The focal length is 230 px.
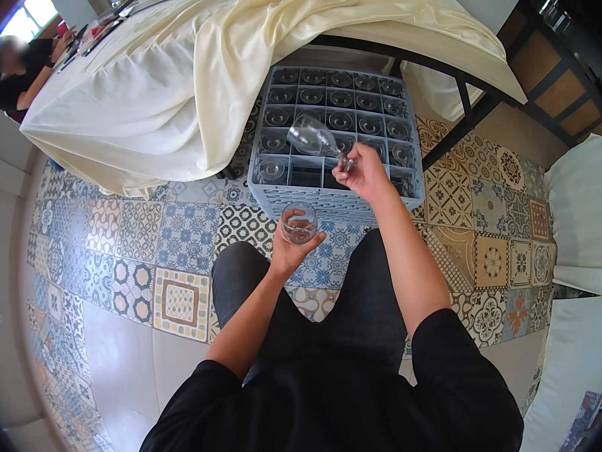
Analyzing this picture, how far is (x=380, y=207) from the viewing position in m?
0.428

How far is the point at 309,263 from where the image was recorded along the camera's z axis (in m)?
0.898

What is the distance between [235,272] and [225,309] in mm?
94

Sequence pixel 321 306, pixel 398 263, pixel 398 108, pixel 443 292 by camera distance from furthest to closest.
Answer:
pixel 321 306 → pixel 398 108 → pixel 398 263 → pixel 443 292

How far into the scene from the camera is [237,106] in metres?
0.393

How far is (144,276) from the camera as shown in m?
0.886

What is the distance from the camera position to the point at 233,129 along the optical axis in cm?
47.0

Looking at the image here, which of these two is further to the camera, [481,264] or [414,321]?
[481,264]

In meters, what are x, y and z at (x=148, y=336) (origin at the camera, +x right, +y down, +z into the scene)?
(-0.733, 0.524, 0.837)

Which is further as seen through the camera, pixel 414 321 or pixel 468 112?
pixel 468 112

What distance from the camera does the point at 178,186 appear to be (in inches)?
38.68

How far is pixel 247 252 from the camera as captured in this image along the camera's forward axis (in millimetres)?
542

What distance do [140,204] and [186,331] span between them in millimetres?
655

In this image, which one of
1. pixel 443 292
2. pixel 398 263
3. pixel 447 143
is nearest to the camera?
pixel 443 292

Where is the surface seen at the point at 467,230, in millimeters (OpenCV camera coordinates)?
(819, 17, 924)

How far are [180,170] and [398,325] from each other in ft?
2.948

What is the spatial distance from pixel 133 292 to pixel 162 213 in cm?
41.9

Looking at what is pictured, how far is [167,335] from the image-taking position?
0.837m

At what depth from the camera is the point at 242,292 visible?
0.501 meters

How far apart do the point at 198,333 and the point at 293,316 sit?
1.848ft

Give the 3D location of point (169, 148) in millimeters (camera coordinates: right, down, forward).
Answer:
(-452, -269, 675)

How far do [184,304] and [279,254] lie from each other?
0.646 meters
